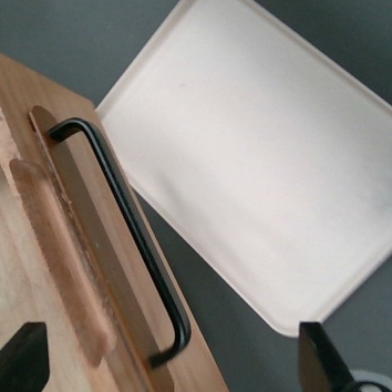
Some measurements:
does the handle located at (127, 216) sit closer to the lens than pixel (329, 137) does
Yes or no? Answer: yes
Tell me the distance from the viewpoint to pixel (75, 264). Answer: Close to 23 cm.
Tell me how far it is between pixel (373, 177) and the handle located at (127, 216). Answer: That's roughly 32 cm.
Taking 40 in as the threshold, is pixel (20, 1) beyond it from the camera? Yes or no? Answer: no
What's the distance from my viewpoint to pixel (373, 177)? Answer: The camera is 47 cm from pixel (373, 177).
